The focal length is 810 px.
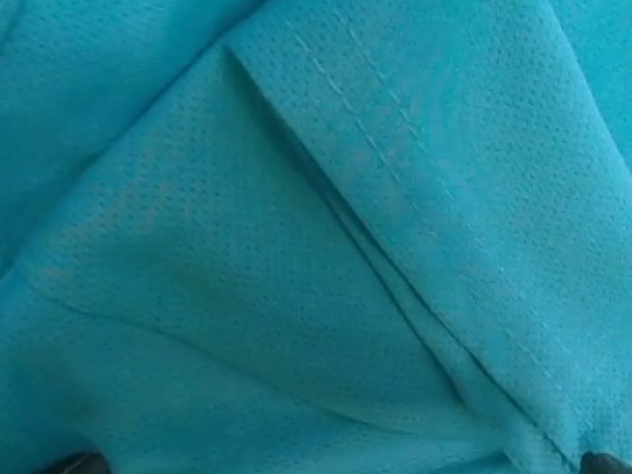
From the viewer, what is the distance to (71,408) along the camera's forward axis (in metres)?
0.139

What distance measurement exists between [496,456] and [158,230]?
0.090m

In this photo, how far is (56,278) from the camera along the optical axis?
0.131 meters

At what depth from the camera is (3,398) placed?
0.442ft

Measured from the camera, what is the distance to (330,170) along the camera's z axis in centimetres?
13.6

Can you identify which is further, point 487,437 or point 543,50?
point 487,437

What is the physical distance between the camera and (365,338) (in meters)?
0.150

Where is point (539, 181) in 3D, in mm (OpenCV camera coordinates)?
(41, -10, 147)

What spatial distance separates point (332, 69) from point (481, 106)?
2.8 centimetres

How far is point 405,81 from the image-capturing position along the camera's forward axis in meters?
0.133

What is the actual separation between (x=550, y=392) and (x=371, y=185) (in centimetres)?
6.1

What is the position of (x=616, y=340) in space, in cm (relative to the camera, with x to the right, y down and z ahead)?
(6.3, 2.2, 16.5)

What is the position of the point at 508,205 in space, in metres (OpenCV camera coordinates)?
(0.035, -0.006, 0.147)

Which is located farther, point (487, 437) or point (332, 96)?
point (487, 437)

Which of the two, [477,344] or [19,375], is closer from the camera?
[19,375]

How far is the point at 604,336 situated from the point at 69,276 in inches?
4.13

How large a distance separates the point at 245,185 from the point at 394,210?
0.085 feet

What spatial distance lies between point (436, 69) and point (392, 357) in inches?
2.11

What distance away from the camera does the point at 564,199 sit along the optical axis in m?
0.149

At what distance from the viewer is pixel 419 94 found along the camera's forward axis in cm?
13.4

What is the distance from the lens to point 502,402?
6.37 inches
